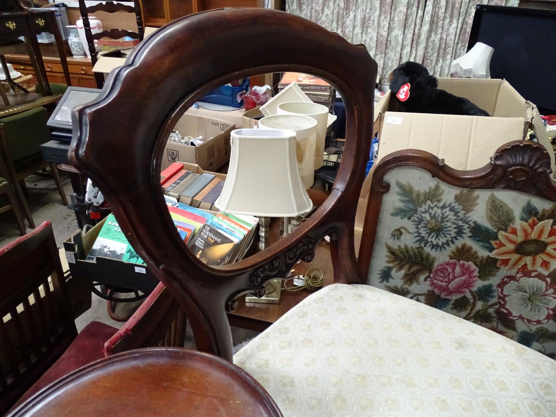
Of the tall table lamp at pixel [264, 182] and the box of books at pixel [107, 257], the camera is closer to the tall table lamp.
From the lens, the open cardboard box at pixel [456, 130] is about 5.1 feet away.
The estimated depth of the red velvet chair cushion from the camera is 4.5 feet.
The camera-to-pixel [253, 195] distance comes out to 4.1 feet.
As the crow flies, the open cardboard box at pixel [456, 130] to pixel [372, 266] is 1.9 feet.
